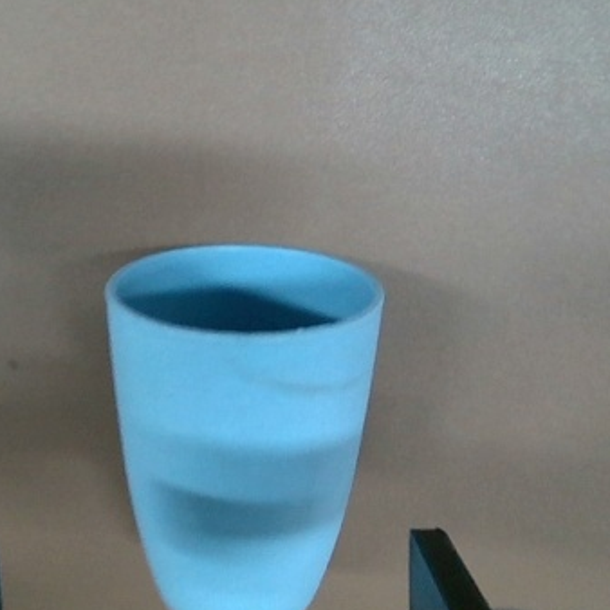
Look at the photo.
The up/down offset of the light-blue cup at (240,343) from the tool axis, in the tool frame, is 45 millimeters up.
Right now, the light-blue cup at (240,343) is 49 millimeters from the gripper tips.
